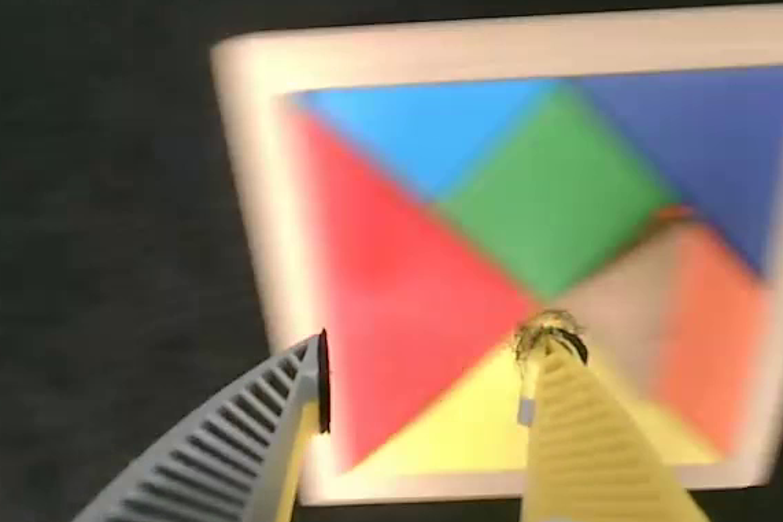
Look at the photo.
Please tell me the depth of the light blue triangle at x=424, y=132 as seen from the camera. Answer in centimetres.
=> 12.3 cm.
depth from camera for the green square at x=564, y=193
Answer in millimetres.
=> 129 mm.
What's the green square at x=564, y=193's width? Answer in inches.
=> 1.4 in.
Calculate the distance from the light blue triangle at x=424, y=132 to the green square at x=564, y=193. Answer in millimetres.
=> 32 mm.
